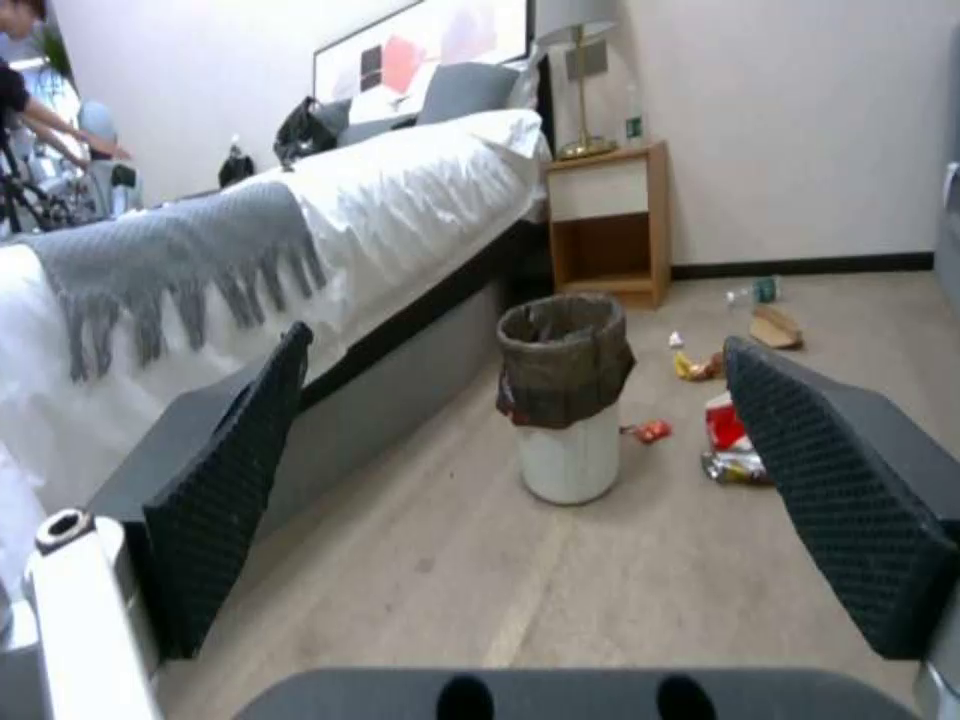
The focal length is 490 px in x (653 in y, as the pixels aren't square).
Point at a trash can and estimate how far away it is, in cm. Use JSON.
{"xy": [568, 356], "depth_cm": 85.0}
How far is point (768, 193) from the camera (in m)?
1.785
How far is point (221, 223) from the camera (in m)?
0.861
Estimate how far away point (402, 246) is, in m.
1.214
